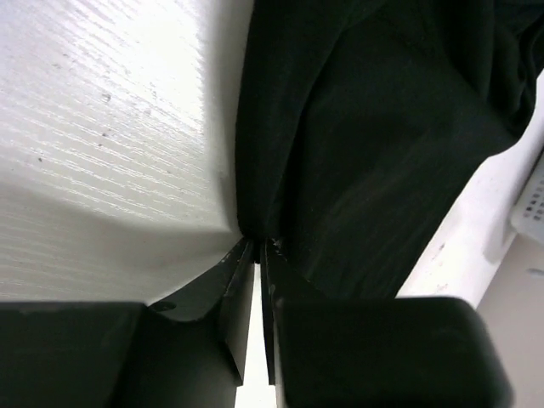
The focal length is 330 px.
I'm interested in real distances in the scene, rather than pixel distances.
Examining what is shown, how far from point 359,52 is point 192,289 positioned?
132mm

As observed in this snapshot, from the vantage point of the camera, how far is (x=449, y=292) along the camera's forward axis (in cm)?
43.8

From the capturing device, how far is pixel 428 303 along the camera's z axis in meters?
0.034

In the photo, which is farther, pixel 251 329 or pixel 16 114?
pixel 251 329

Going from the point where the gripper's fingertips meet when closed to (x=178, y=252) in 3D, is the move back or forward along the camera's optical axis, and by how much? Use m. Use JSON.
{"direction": "back", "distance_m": 0.021}

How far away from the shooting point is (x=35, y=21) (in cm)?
7.8

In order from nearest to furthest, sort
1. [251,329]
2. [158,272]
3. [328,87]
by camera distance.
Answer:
[158,272] → [328,87] → [251,329]

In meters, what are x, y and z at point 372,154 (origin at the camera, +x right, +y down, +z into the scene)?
(0.061, -0.031, 0.190)

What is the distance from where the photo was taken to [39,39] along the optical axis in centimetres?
7.9

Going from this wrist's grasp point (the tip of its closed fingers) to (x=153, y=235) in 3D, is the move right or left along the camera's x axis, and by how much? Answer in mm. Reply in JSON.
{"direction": "left", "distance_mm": 36}

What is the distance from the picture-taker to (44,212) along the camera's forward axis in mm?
93

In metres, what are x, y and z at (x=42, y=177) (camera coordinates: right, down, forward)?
(-0.061, -0.009, 0.090)

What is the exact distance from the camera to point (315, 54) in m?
0.133

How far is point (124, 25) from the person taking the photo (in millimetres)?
89

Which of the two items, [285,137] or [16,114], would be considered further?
[285,137]

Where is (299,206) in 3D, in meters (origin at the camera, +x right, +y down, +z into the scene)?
(0.016, -0.001, 0.162)

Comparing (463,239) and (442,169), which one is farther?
(463,239)

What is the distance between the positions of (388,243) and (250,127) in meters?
0.170

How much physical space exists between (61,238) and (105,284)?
0.023 m

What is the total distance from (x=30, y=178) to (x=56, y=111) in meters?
0.019

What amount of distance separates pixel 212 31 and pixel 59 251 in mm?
84

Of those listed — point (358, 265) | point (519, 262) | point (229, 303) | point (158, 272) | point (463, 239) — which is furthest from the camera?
point (519, 262)

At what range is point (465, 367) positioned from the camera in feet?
0.098

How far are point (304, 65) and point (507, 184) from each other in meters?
0.433

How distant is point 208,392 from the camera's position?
0.221ft

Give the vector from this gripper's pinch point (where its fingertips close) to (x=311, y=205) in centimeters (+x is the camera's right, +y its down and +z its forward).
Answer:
(2.8, -1.8, 1.8)

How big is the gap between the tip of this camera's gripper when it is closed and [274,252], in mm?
31
